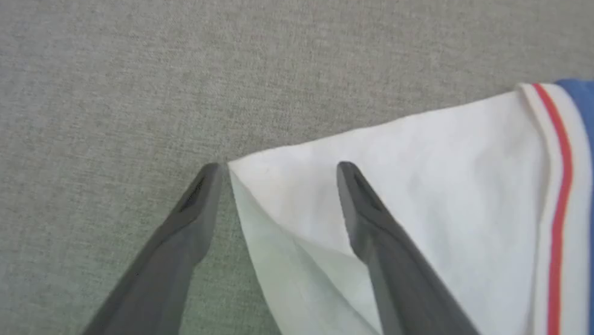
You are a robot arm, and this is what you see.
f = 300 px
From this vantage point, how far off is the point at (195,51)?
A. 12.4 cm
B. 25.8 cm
A
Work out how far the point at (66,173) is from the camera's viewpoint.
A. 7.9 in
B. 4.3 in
B
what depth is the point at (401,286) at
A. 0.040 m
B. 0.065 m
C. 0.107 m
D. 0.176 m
B
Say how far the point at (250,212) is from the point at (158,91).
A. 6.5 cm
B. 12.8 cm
A
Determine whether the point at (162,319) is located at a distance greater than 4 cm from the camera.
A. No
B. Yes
B
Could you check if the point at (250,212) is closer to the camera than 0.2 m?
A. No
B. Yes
B
